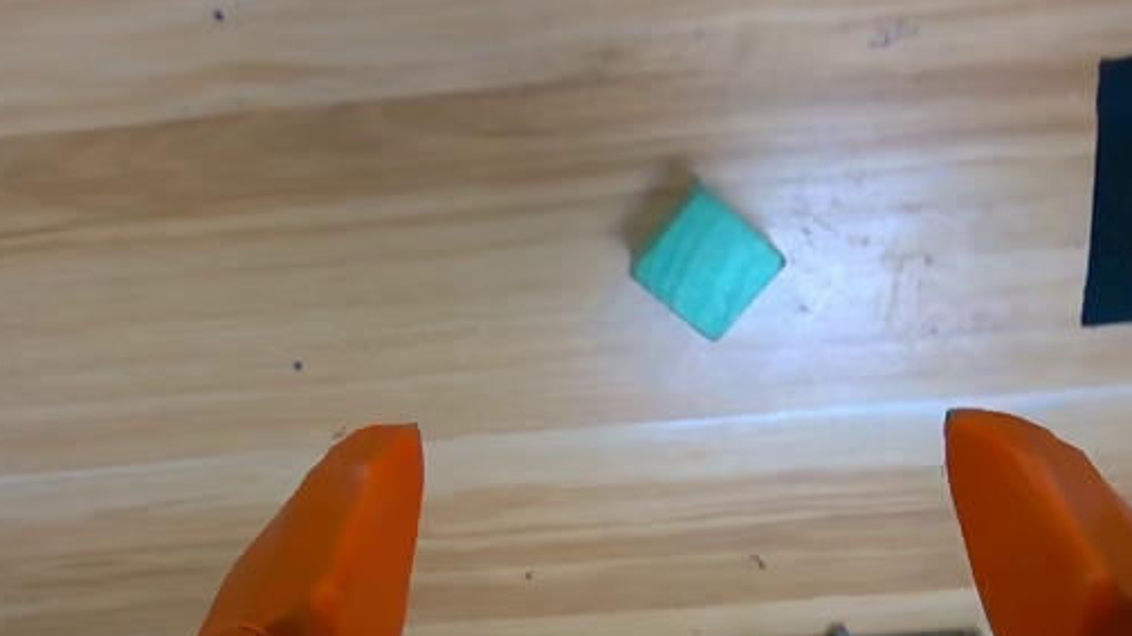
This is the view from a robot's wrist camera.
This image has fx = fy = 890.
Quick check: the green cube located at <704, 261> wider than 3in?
No.
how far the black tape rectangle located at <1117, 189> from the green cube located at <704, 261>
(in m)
About 0.169m.
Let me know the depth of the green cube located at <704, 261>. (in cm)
About 31.4cm.
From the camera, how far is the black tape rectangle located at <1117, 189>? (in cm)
About 34.1cm.
